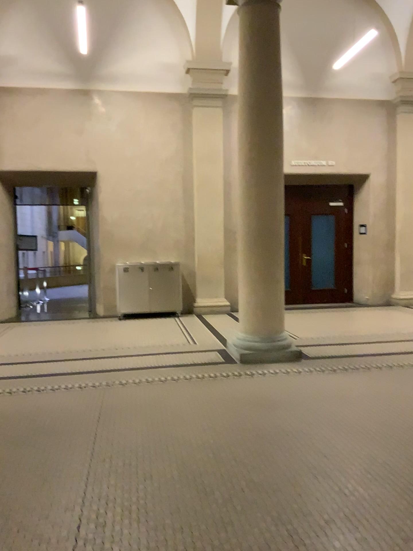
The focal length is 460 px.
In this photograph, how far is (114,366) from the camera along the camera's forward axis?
498 cm

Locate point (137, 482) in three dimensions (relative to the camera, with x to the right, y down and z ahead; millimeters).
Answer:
(-375, 1174, 2533)

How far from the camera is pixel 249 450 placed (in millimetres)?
2906

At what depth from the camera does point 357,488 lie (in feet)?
8.03

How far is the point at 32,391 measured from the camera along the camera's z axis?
13.8ft

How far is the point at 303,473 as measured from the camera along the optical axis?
8.53ft

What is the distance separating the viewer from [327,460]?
109 inches

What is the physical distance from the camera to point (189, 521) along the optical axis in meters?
2.18

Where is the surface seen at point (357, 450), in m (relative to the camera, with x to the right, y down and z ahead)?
(0.96, 1.14, 2.91)

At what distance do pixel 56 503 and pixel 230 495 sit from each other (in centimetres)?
89

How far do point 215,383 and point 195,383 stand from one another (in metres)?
0.19

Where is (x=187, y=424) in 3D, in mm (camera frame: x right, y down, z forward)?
(-135, 1127, 3346)

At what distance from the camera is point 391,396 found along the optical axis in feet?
12.9

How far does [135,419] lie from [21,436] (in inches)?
31.3

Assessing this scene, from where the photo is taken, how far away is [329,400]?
383 centimetres
